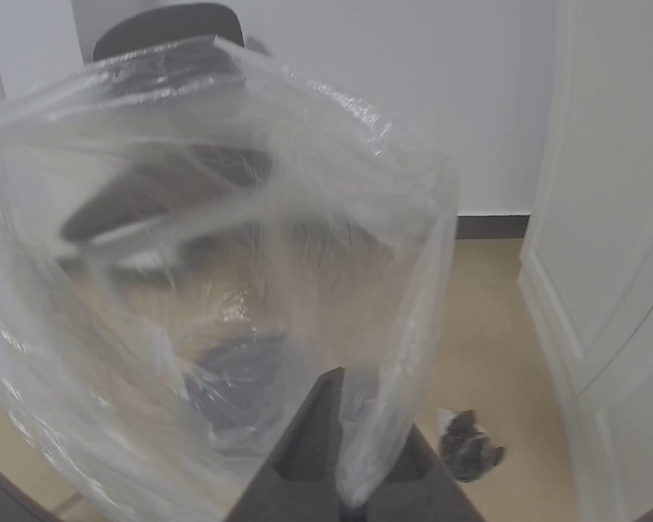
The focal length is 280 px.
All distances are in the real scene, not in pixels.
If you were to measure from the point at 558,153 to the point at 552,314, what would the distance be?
0.321m

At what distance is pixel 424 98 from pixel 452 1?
10.33 inches

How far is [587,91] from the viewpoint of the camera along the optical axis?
281 millimetres

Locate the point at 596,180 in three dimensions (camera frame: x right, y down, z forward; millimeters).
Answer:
(412, -112, 303)

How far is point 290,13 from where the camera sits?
1.832 ft

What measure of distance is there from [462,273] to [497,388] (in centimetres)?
35.8

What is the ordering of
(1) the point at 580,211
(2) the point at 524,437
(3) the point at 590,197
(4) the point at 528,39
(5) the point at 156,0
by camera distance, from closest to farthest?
(3) the point at 590,197 < (1) the point at 580,211 < (2) the point at 524,437 < (4) the point at 528,39 < (5) the point at 156,0

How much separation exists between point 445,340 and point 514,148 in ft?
1.860

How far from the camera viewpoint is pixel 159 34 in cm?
48.8

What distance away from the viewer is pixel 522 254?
623mm

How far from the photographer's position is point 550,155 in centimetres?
43.8

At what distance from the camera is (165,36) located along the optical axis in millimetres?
494

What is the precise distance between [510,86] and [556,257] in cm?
46.2

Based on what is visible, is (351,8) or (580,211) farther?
(351,8)

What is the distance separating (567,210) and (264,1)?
86.5 centimetres

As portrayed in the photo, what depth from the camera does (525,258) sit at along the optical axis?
60.8 cm

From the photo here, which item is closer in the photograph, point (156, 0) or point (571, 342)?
point (571, 342)

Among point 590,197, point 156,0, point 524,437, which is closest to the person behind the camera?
point 590,197

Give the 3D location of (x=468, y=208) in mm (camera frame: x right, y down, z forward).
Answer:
(448, -159, 806)

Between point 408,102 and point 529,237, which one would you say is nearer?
point 529,237

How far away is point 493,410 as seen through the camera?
0.467 meters

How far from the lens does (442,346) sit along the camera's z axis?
60.3cm

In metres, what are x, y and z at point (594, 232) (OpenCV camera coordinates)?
(0.416, -0.033, 0.322)
